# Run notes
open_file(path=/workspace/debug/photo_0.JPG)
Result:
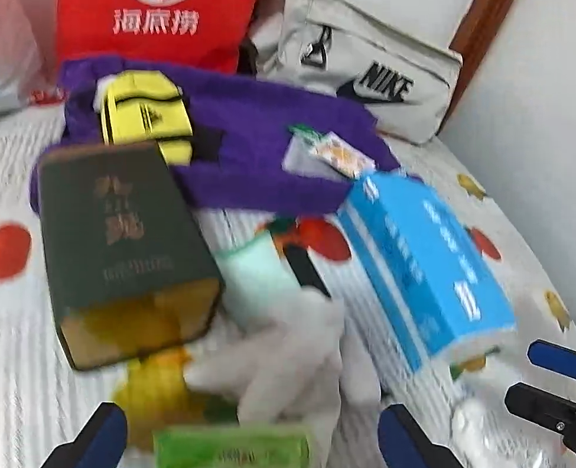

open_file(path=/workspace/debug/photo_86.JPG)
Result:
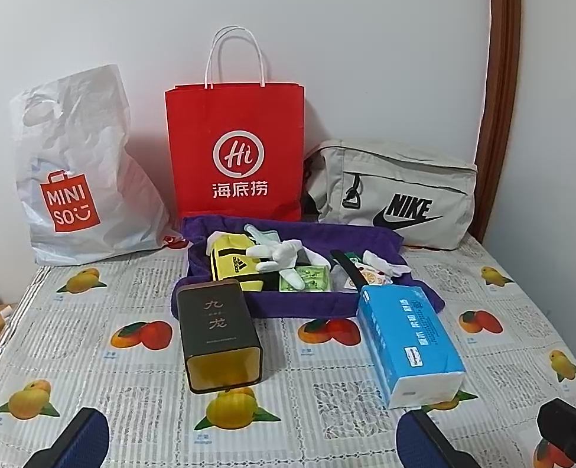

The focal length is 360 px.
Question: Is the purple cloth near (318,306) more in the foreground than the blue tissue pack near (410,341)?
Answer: No

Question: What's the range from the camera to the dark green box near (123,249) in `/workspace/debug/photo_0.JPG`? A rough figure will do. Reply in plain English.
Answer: About 0.15 m.

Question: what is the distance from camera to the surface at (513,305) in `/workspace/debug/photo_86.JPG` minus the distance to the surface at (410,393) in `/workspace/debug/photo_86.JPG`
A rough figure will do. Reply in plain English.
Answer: Around 0.21 m deeper.

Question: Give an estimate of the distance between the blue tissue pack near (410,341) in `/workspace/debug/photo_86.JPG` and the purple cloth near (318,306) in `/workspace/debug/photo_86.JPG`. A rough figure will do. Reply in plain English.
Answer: I get 0.14 m.

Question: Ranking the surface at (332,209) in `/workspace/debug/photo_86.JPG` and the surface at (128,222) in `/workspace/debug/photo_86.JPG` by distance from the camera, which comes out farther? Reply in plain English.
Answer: It would be the surface at (332,209) in `/workspace/debug/photo_86.JPG`.

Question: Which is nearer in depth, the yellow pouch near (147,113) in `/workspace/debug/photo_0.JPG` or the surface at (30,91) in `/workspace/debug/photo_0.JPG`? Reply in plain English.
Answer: Pretty sure it's the yellow pouch near (147,113) in `/workspace/debug/photo_0.JPG`.

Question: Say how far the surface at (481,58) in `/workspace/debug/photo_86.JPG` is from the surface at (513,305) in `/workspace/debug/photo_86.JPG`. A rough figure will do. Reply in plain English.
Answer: Best guess: 0.59 m.

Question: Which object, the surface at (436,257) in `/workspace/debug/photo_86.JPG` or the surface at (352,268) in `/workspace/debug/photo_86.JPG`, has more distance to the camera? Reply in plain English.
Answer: The more distant is the surface at (436,257) in `/workspace/debug/photo_86.JPG`.

